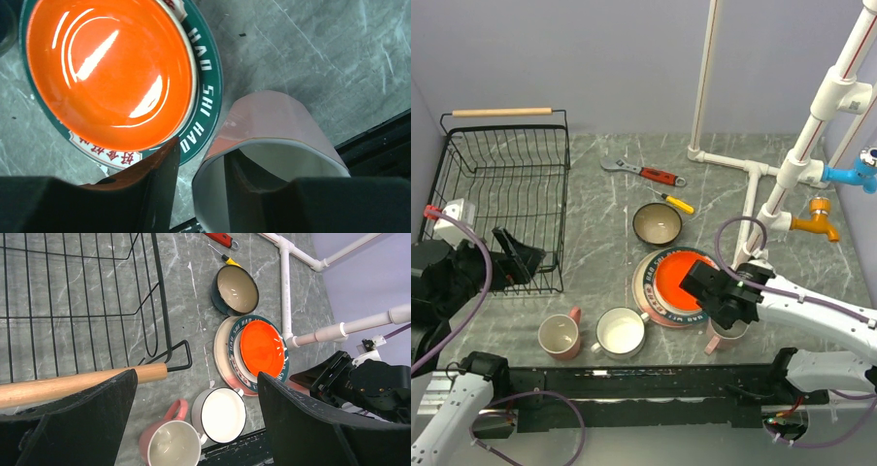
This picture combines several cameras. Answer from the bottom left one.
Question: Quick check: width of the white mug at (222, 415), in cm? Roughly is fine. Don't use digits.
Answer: Eleven centimetres.

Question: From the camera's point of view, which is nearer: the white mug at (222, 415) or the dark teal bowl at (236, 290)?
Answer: The white mug.

